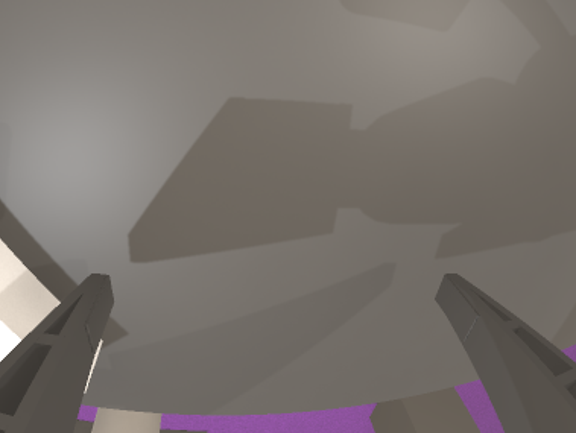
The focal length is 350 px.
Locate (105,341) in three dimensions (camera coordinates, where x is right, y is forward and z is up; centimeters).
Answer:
(-6.6, 11.1, -4.8)

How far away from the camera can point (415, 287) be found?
0.13 m

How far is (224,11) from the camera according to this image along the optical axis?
0.08 m

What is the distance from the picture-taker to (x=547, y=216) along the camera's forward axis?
0.13 metres

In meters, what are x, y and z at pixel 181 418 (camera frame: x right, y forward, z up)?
(-0.421, 1.275, -0.883)

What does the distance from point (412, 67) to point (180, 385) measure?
143 mm

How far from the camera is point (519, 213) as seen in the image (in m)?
0.13

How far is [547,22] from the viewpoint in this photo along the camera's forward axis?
9.6 centimetres

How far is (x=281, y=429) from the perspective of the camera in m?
1.42

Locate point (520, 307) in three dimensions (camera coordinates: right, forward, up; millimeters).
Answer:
(126, 154, -47)

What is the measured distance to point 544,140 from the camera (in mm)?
115

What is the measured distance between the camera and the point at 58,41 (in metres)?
0.07

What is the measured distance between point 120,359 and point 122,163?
79 mm

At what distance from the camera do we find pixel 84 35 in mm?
71
